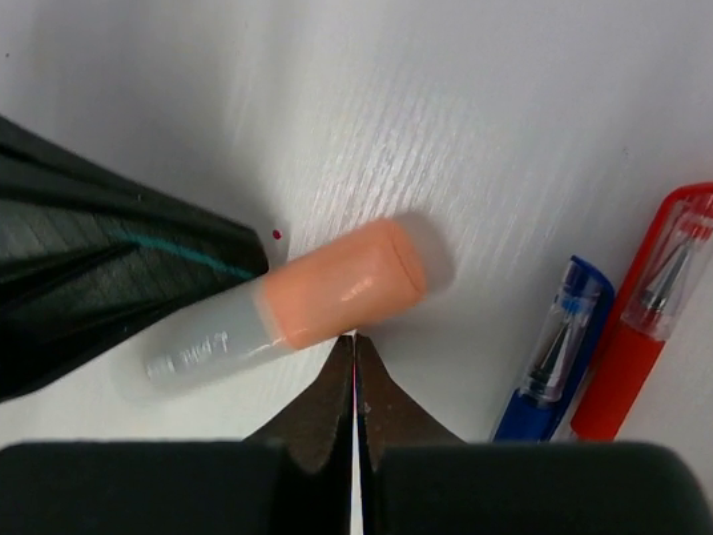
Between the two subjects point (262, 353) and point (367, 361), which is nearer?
point (367, 361)

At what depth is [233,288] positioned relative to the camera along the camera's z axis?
0.152 metres

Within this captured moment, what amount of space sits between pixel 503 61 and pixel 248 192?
79mm

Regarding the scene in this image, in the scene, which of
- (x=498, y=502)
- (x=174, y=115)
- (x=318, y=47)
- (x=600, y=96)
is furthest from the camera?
(x=174, y=115)

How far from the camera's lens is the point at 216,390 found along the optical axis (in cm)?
17.7

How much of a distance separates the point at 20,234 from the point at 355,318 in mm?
83

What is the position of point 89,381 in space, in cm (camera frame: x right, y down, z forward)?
(-10.3, 4.4, 20.0)

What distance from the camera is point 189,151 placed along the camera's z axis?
16.1 cm

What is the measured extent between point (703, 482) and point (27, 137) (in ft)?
0.614

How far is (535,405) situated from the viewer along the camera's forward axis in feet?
0.421

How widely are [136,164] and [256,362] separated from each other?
0.076m

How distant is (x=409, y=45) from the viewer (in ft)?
0.425

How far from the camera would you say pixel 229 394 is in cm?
17.5

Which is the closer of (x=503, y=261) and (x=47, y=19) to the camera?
(x=503, y=261)

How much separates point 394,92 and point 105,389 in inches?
6.06

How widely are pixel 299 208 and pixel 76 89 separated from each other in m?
0.090

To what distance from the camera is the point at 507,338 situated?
0.135 metres

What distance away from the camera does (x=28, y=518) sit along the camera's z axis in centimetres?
3.2

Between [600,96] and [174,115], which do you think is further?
[174,115]

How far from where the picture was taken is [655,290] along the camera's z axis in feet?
0.372

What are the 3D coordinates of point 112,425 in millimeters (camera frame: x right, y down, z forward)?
(-95, 62, 201)

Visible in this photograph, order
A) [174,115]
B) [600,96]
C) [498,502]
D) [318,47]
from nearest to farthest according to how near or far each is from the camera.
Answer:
1. [498,502]
2. [600,96]
3. [318,47]
4. [174,115]

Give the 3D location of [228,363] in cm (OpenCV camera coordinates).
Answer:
(-3.9, 2.9, 15.6)
